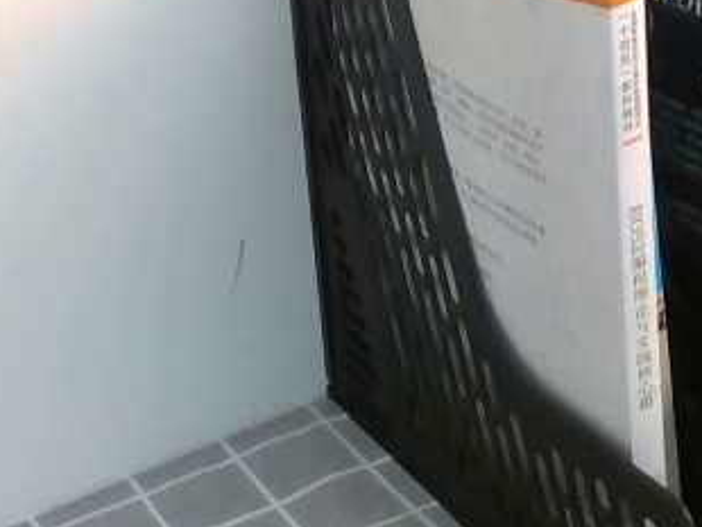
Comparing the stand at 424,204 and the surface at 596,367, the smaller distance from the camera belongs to the surface at 596,367.
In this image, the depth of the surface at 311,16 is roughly 56.7 cm.
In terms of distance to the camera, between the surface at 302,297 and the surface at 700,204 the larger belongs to the surface at 302,297.
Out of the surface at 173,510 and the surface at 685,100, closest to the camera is the surface at 685,100.
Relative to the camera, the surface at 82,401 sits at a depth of 61.6 cm.
